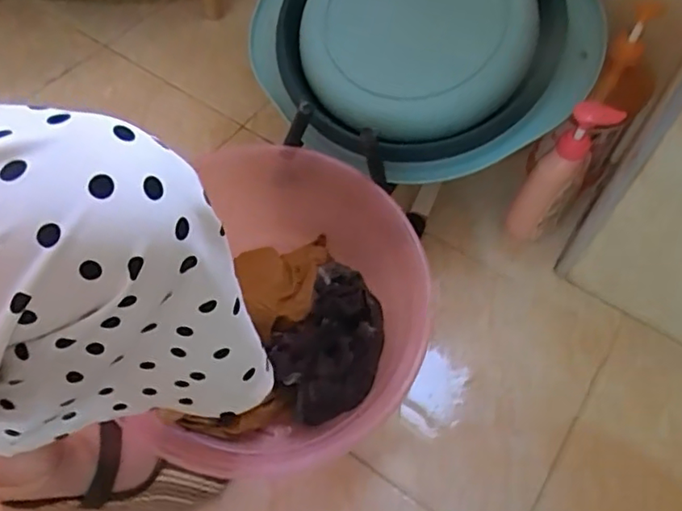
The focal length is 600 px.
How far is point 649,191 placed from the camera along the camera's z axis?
2.004ft

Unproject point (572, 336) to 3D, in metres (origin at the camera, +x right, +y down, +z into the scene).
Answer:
(0.282, 0.098, 0.729)

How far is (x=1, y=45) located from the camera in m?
0.967

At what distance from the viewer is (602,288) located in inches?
29.46

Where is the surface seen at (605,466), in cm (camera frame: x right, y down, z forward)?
(28.8, 22.9, 66.2)

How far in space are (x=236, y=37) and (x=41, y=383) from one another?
772mm

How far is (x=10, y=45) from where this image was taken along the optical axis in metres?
0.968

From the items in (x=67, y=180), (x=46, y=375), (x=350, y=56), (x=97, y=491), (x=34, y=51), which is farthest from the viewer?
(x=34, y=51)

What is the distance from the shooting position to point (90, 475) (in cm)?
59.2

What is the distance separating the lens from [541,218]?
2.520 ft

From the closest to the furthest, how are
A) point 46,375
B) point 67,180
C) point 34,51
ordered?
1. point 67,180
2. point 46,375
3. point 34,51

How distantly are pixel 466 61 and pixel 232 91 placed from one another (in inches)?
17.65

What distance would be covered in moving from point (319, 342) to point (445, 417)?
0.577 feet

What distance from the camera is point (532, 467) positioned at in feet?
2.154

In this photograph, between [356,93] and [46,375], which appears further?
[356,93]

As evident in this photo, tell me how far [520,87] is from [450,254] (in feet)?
0.779

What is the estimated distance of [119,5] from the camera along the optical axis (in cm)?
97.6

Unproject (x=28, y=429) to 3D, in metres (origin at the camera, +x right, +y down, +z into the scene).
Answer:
(-0.226, 0.125, 0.443)

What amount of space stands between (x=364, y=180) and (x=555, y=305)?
29.5 centimetres

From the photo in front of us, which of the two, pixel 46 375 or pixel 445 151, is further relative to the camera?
pixel 445 151

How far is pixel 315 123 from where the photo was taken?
2.237 ft

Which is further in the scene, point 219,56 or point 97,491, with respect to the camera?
point 219,56

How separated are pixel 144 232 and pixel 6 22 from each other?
2.930 feet
